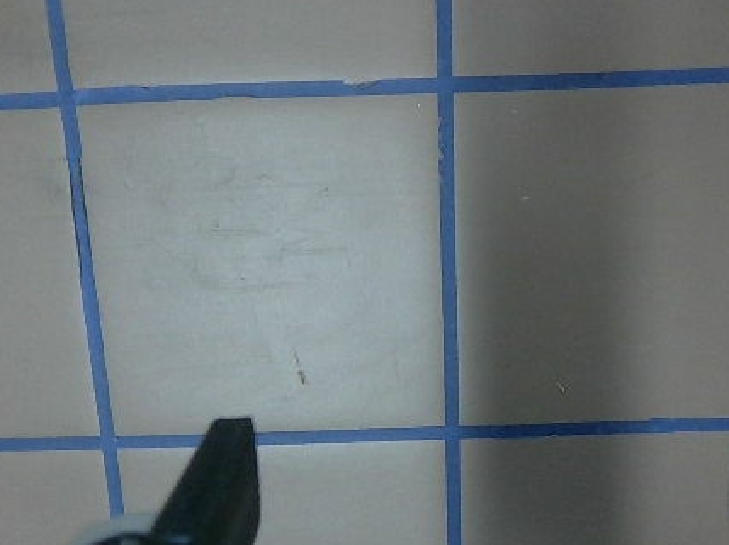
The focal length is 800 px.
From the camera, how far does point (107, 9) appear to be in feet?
1.621

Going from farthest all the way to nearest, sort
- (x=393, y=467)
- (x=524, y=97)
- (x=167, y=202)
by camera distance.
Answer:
(x=393, y=467) > (x=167, y=202) > (x=524, y=97)

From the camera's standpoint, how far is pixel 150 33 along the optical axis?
49.6 cm

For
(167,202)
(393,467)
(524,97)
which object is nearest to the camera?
(524,97)

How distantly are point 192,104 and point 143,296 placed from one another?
0.132m

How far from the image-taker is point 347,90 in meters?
0.495

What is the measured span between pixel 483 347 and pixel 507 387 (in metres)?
0.034

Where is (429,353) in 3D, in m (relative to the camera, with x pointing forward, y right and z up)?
(0.538, 0.044, -0.055)

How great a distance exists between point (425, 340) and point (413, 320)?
1.7 cm

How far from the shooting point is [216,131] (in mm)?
509

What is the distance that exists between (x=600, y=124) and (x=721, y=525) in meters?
0.302

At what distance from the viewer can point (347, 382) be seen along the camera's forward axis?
0.548 metres

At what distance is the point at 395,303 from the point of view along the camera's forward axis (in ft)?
1.739

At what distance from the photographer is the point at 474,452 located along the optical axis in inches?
21.83

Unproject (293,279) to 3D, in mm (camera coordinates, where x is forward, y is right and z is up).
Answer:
(531, -47, -4)

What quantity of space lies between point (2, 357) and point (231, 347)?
0.510 feet

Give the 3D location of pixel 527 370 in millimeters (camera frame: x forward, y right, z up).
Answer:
(535, 111, -67)

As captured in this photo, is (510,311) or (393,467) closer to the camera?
(510,311)

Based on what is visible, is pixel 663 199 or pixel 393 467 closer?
pixel 663 199

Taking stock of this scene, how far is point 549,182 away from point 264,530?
12.50 inches

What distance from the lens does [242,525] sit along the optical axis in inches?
5.46

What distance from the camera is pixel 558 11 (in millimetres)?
471
